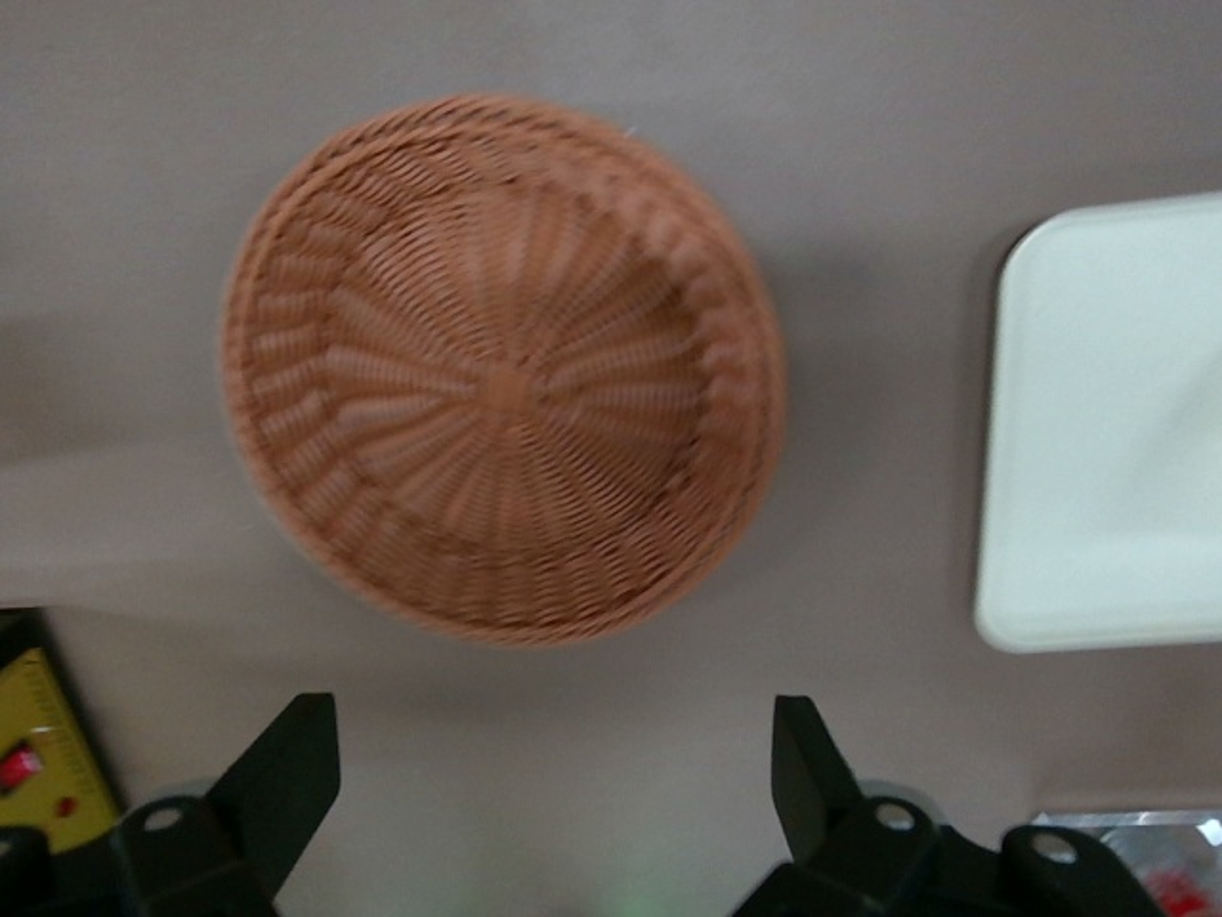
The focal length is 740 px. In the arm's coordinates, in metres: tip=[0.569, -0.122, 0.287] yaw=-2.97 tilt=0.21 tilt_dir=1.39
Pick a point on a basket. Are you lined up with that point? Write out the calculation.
Basket: pixel (501, 365)
Going straight down, the gripper lands at: (626, 390)
Error right in the image: about -0.070 m
Error up in the image: about 0.014 m
Image right, in the arm's axes = (cos(yaw), sin(yaw)) = (cos(-2.97), sin(-2.97)) = (-0.985, -0.171)
Image up, in the arm's axes = (-sin(yaw), cos(yaw)) = (0.171, -0.985)
Move = error right * image right + error up * image up = -0.070 * (-0.985, -0.171) + 0.014 * (0.171, -0.985) = (0.071, -0.002) m
Goal = tip + move = (0.569, -0.122) + (0.071, -0.002) = (0.640, -0.124) m
Length of the move = sqrt(0.071^2 + (-0.002)^2) = 0.071 m
Lined up (within 0.02 m)? 0.071 >= 0.02, so no
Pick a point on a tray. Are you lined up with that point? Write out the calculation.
Tray: pixel (1117, 423)
Going straight down, the gripper lands at: (626, 390)
Error right in the image: about 0.278 m
Error up in the image: about -0.022 m
Image right, in the arm's axes = (cos(yaw), sin(yaw)) = (cos(-2.97), sin(-2.97)) = (-0.985, -0.171)
Image up, in the arm's axes = (-sin(yaw), cos(yaw)) = (0.171, -0.985)
Move = error right * image right + error up * image up = 0.278 * (-0.985, -0.171) + (-0.022) * (0.171, -0.985) = (-0.278, -0.026) m
Goal = tip + move = (0.569, -0.122) + (-0.278, -0.026) = (0.291, -0.148) m
Length of the move = sqrt((-0.278)^2 + (-0.026)^2) = 0.279 m
Lined up (within 0.02 m)? 0.279 >= 0.02, so no
